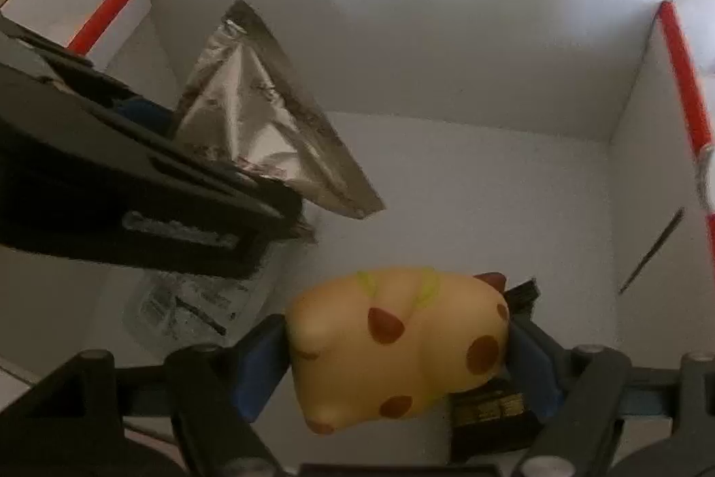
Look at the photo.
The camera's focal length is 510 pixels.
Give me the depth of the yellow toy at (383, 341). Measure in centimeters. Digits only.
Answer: 12.3
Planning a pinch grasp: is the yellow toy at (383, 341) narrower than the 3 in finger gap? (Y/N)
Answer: Y
